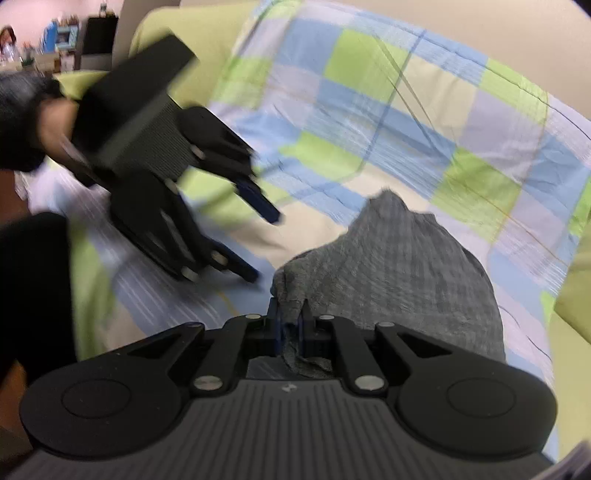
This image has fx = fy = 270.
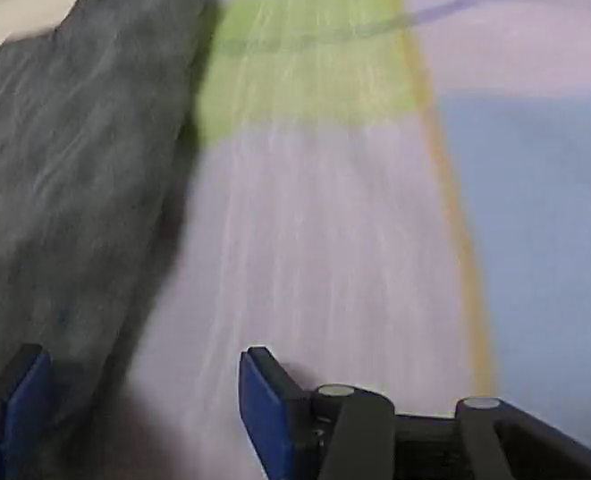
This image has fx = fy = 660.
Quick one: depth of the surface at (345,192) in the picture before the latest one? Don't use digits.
Four hundred ninety-seven millimetres.

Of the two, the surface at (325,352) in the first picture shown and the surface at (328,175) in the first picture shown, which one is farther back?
The surface at (328,175) in the first picture shown.

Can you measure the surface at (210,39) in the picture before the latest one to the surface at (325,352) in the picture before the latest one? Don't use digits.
Nine hundred sixty millimetres.

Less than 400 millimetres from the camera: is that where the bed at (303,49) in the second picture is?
Yes.

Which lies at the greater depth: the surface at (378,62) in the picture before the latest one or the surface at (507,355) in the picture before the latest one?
The surface at (378,62) in the picture before the latest one.

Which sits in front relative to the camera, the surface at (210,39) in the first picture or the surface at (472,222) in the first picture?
The surface at (472,222) in the first picture.

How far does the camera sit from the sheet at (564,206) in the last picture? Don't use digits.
One hundred seventy-five millimetres.

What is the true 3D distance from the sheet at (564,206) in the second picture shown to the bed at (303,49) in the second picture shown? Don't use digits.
One hundred forty-three millimetres.

